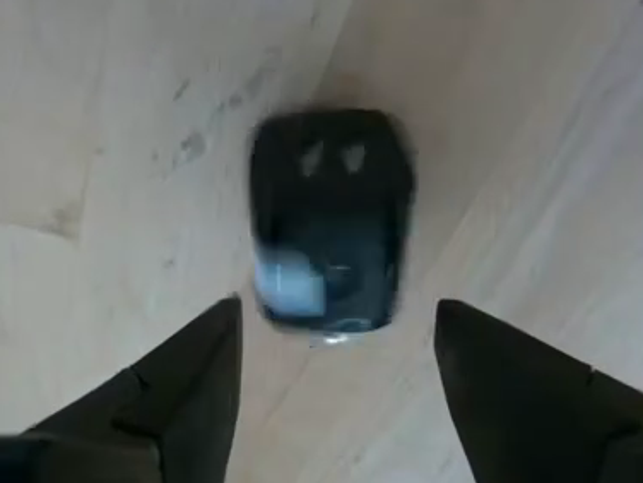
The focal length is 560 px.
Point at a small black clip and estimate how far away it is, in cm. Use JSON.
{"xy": [327, 225], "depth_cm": 10.8}
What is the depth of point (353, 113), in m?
0.121
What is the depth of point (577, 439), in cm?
6.3
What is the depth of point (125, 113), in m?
0.131
